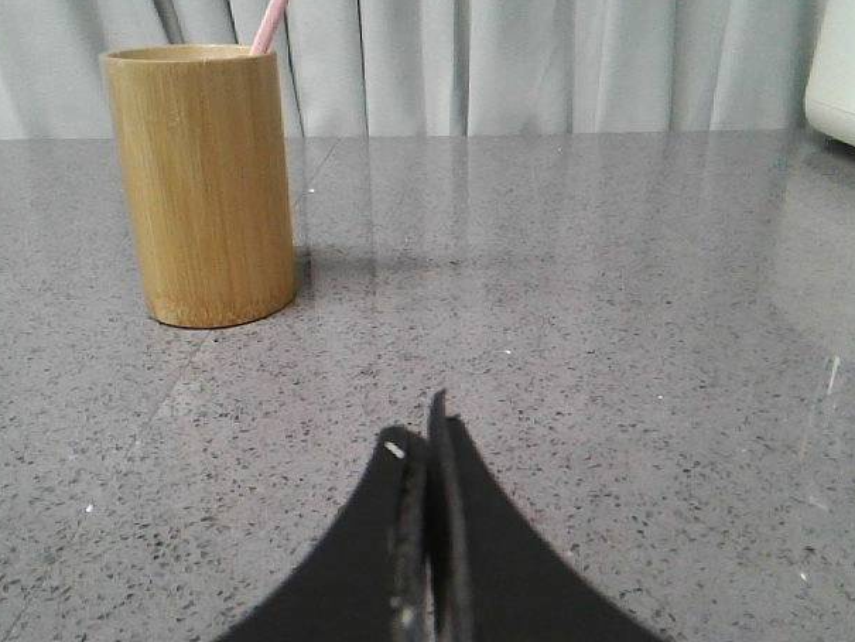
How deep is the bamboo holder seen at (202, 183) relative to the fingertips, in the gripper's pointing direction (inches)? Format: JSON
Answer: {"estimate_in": 8.8}
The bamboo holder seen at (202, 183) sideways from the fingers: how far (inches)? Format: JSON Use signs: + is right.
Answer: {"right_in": -4.0}
